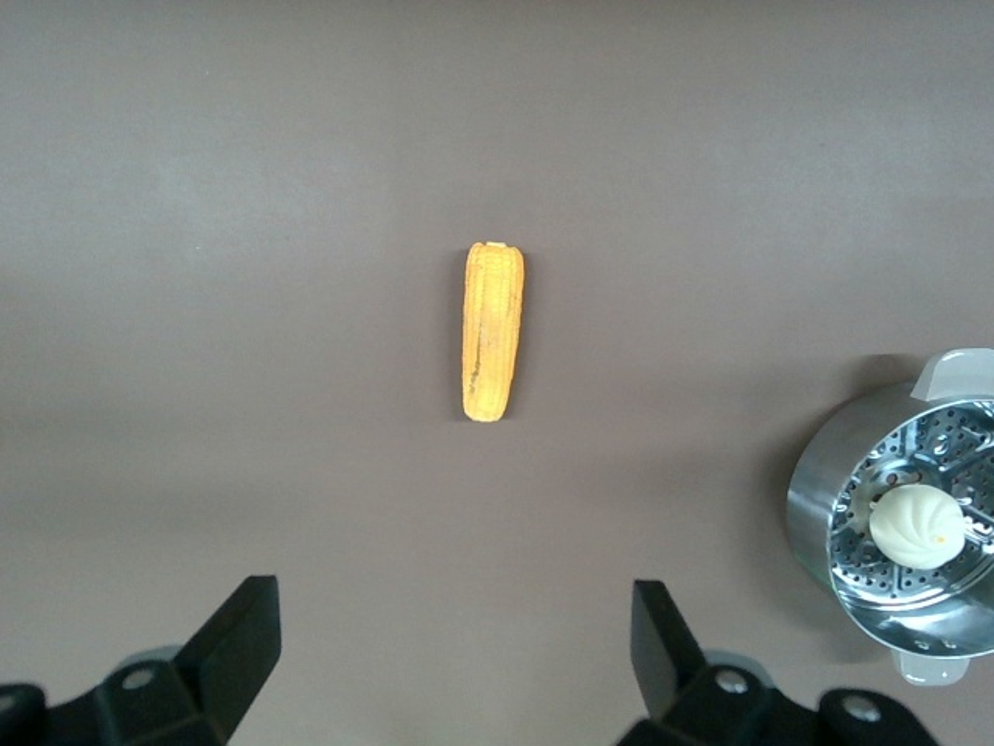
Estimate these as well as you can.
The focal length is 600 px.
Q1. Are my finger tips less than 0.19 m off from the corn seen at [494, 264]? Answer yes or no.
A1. No.

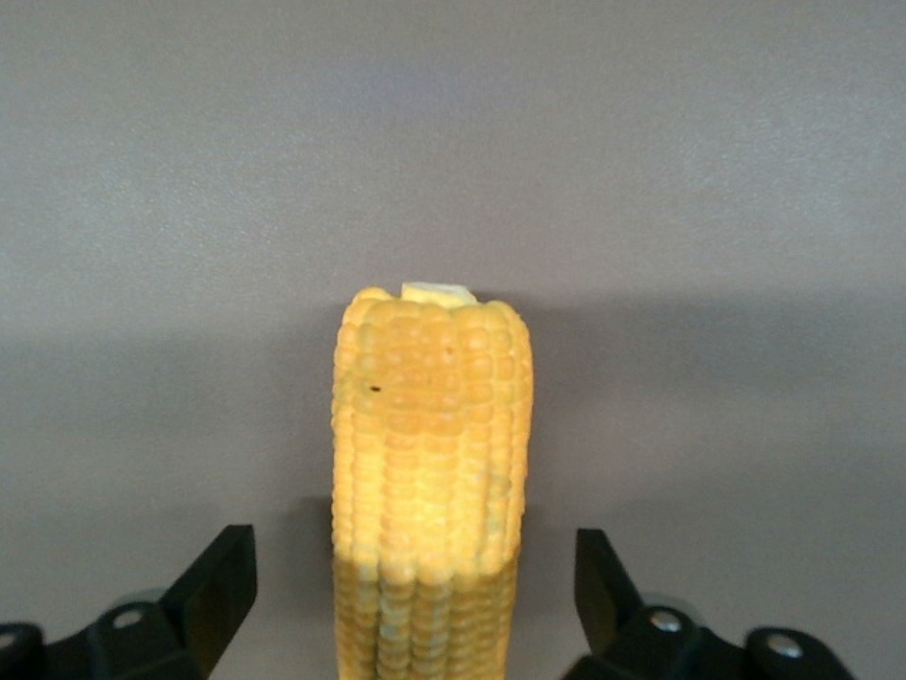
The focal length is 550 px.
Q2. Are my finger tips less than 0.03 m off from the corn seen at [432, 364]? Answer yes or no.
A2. No.

